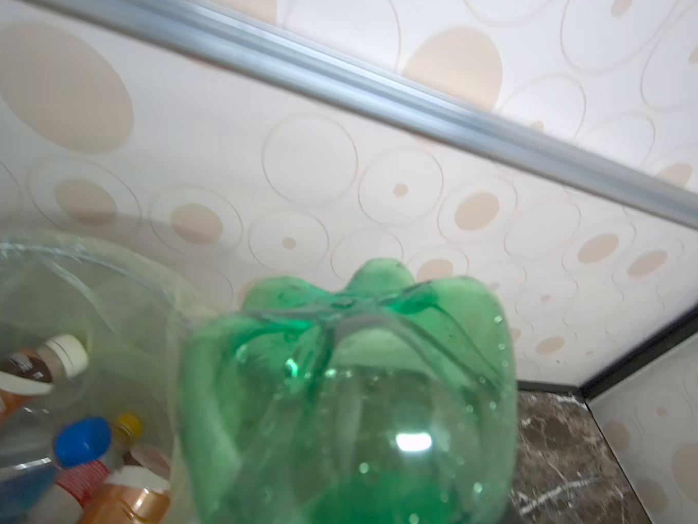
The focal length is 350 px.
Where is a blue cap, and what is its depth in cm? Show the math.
Pixel: (83, 442)
Endpoints: (76, 422), (89, 461)
Size in pixels = √((89 - 76)² + (461 - 422)²) = 41 px
Real size ≈ 3.1 cm
Distance = focal length · real size / size in pixels = 350 · 3.1 / 41 = 26.5 cm
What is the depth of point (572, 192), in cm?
45.0
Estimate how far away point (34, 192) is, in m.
0.367
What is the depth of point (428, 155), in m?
0.392
